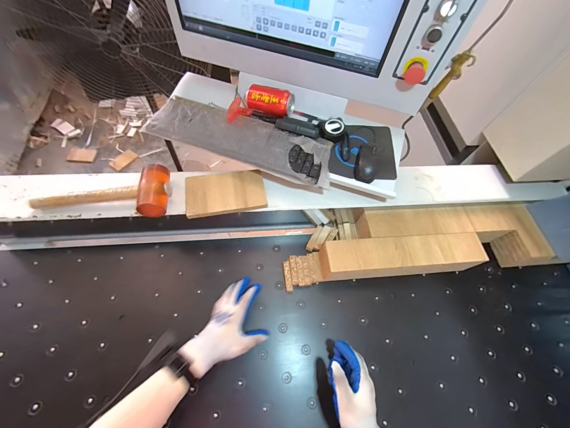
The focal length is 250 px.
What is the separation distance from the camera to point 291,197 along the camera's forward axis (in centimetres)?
62.2

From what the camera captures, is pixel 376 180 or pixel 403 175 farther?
pixel 403 175

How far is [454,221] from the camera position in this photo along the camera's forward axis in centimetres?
64.6

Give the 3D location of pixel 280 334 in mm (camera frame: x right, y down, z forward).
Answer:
(-11, 280, 581)

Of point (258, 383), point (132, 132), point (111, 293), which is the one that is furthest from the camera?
point (132, 132)

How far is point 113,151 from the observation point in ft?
6.545

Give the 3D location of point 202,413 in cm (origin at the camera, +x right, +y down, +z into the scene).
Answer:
(-16.5, 39.9, 50.3)

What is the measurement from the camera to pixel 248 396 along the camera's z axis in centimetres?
52.4

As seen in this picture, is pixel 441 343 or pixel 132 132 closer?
pixel 441 343

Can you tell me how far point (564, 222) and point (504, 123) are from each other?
1.154ft

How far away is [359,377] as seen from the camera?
44.7cm

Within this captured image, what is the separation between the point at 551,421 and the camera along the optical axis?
536 mm

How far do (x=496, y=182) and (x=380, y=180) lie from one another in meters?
0.357

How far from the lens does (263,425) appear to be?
504mm

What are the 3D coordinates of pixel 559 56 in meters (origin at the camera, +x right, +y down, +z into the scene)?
(0.605, -0.348, 0.553)

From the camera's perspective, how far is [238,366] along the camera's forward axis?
0.544 m

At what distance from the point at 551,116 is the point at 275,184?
65.3 centimetres

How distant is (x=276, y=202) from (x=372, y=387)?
41.1cm

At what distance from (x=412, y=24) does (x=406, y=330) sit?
656mm

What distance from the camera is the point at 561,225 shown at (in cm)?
72.9

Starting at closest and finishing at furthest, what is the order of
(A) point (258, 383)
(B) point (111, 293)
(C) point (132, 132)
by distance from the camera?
1. (A) point (258, 383)
2. (B) point (111, 293)
3. (C) point (132, 132)

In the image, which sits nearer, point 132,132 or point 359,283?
point 359,283

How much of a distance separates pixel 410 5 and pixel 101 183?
76.1 centimetres
